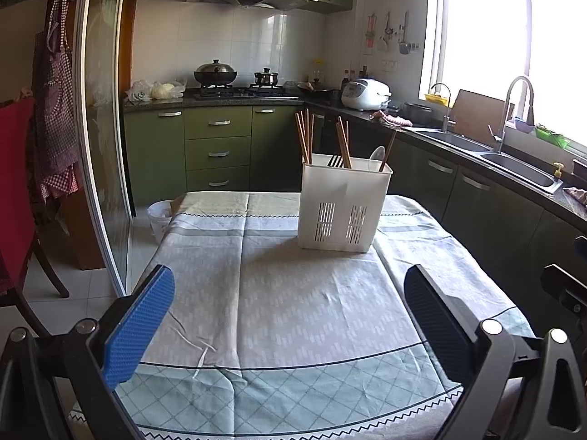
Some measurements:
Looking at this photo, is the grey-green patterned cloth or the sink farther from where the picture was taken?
the sink
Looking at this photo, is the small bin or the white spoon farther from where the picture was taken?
the small bin
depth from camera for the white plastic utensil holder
~452 mm
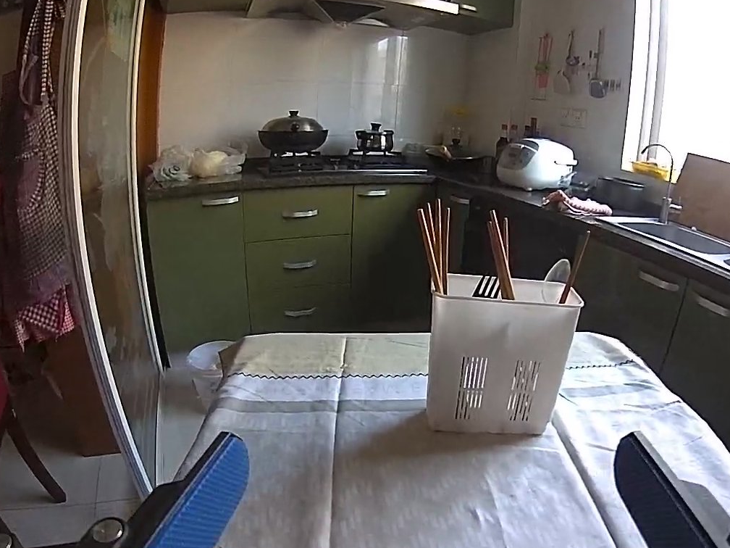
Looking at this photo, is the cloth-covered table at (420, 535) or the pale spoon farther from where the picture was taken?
the pale spoon
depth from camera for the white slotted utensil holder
~430 mm
